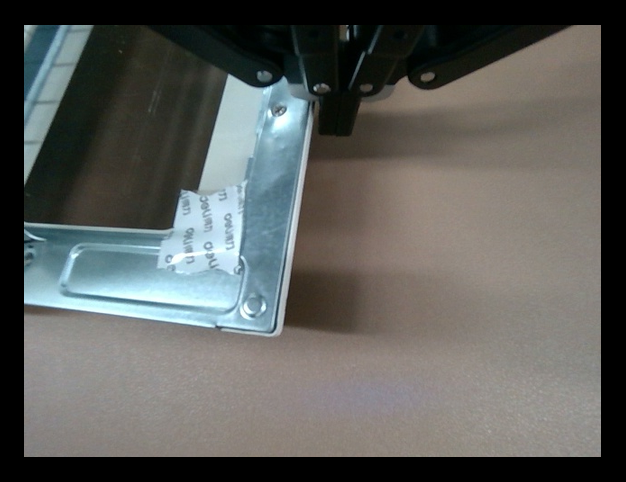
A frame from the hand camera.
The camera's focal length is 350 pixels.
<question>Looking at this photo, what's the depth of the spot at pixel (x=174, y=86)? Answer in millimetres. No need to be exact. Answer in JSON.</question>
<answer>{"value_mm": 169}</answer>
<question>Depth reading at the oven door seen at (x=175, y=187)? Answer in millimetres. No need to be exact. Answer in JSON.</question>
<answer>{"value_mm": 148}</answer>
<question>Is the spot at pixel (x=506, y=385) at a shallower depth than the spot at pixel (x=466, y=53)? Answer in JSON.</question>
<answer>{"value": false}</answer>
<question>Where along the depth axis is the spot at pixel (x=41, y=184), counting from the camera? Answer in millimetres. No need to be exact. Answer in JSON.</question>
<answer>{"value_mm": 156}</answer>
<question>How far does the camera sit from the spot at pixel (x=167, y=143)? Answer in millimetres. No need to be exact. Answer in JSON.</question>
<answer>{"value_mm": 158}</answer>
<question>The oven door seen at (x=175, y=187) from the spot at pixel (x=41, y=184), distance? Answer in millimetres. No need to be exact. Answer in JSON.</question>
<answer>{"value_mm": 65}</answer>
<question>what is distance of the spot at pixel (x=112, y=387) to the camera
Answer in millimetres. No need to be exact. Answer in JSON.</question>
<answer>{"value_mm": 157}</answer>
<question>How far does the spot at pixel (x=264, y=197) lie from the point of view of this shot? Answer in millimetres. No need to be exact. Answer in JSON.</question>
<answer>{"value_mm": 124}</answer>
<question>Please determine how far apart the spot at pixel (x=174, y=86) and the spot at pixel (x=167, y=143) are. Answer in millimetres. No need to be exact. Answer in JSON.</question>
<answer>{"value_mm": 33}</answer>
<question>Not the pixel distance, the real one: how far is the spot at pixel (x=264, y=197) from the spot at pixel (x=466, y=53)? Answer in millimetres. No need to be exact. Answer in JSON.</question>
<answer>{"value_mm": 74}</answer>
